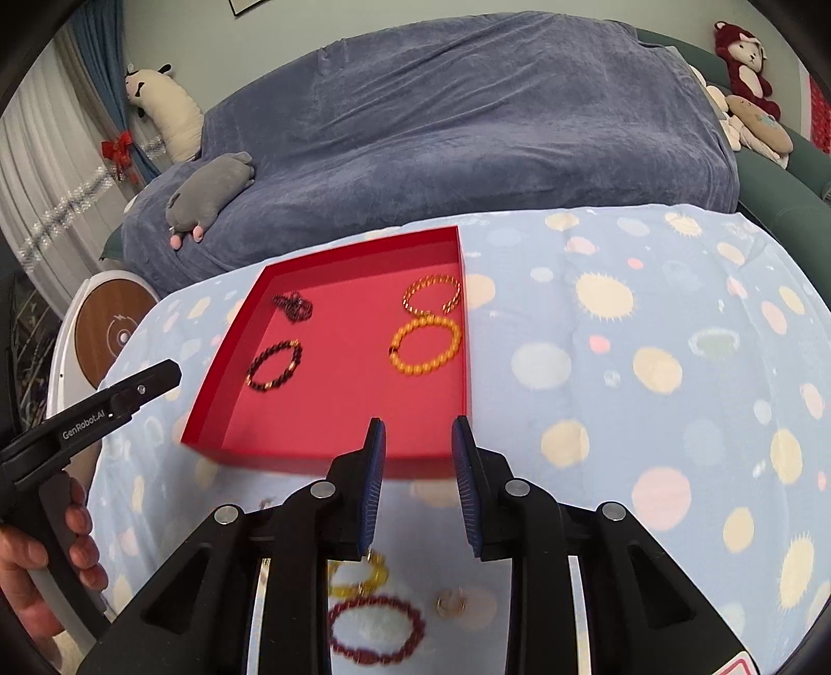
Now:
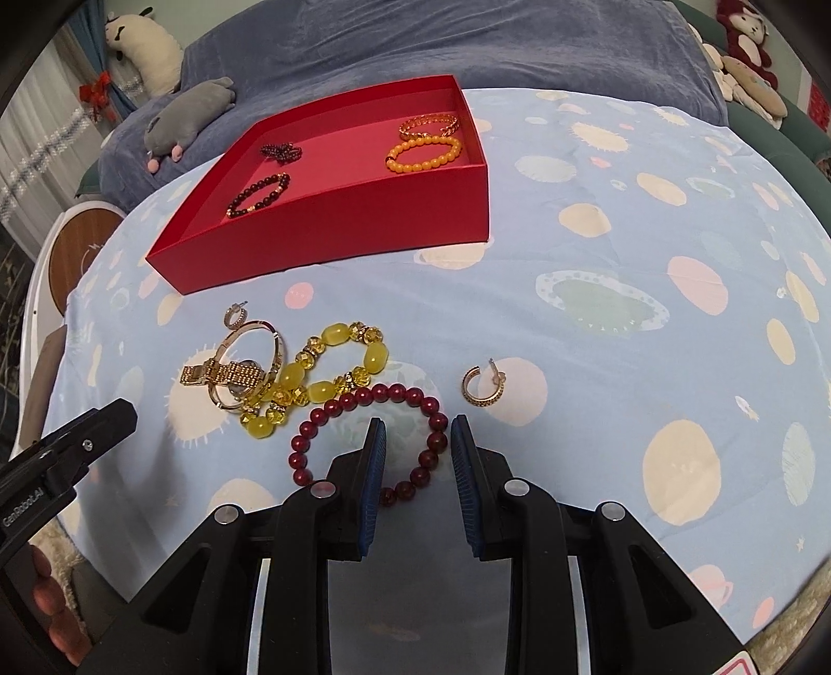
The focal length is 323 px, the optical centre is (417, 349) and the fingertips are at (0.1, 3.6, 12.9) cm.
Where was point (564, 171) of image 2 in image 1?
[559, 368]
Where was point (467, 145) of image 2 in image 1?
[464, 341]
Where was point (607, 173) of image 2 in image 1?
[603, 361]
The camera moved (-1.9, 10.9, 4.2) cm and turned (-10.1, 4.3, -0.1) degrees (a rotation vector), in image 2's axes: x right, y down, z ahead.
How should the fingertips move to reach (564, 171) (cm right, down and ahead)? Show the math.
Match in image 1: (559, 368)
Lens distortion: too large to triangulate
Estimated depth: about 20.2 cm
Right of the camera: about 11.4 cm
Down from the camera: about -13.7 cm
Offset = (right, down, depth) - fingertips = (11.4, -13.7, 20.2) - (0.1, 3.6, 12.9) = (11.3, -17.3, 7.3) cm
Between the fingers? no
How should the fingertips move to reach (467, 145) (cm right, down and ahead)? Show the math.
Match in image 1: (464, 341)
Lens distortion: too large to triangulate
Estimated depth: about 21.0 cm
Right of the camera: about 3.9 cm
Down from the camera: about -15.6 cm
Offset = (right, down, depth) - fingertips = (3.9, -15.6, 21.0) - (0.1, 3.6, 12.9) = (3.8, -19.2, 8.1) cm
Between the fingers? no
